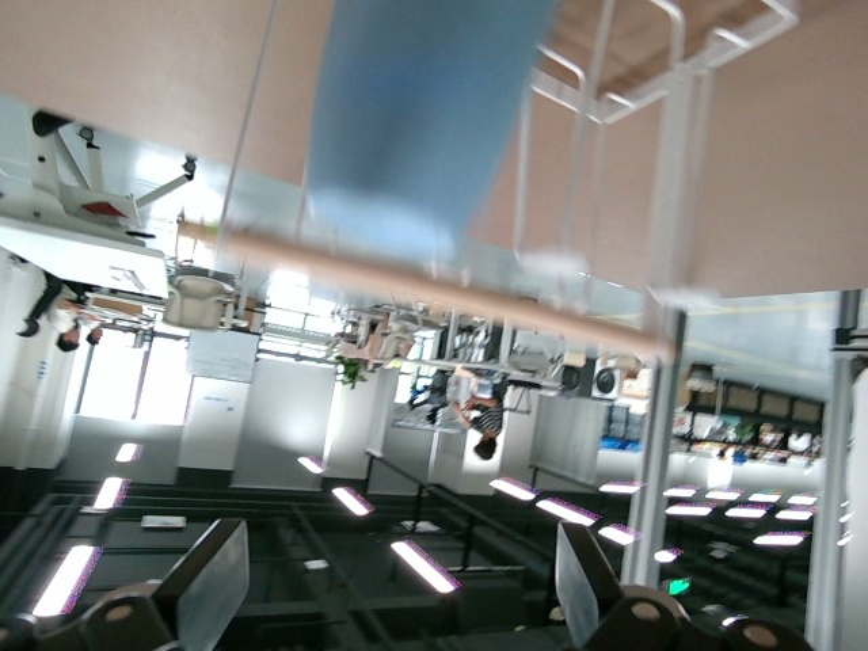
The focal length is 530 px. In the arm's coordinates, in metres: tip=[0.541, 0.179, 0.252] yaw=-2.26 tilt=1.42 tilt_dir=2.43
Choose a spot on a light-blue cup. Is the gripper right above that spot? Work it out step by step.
Light-blue cup: at (422, 122)
Where the gripper would land: above the picture
Offset right in the picture ≈ -0.016 m
Offset up in the picture ≈ -0.006 m
Picture right, in the arm's axes = (cos(yaw), sin(yaw)) = (cos(-2.26), sin(-2.26)) = (-0.636, -0.772)
Picture up, in the arm's axes = (-sin(yaw), cos(yaw)) = (0.772, -0.636)
Move = offset right × picture right + offset up × picture up = -0.016 × (-0.636, -0.772) + (-0.006) × (0.772, -0.636) = (0.006, 0.016) m
New position = tip + move = (0.541, 0.179) + (0.006, 0.016) = (0.547, 0.195) m
Distance to move = √(0.006² + 0.016²) = 0.017 m
Lined up (within 0.02 m)? 0.017 < 0.02, so yes
